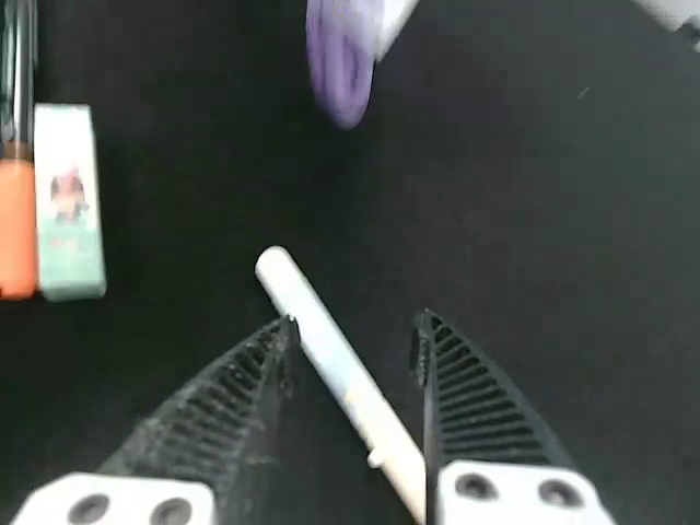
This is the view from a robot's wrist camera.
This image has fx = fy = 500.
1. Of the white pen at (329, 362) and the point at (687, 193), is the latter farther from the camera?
Yep.
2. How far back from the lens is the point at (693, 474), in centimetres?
The camera is 20.9 cm from the point at (693, 474).
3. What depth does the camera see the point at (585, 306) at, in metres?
The point at (585, 306) sits about 0.221 m away.
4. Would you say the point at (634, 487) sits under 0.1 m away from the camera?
Nope.
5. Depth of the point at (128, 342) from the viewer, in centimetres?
Depth: 16.9 cm.
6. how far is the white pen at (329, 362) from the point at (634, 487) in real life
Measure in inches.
Estimated: 5.3 in.
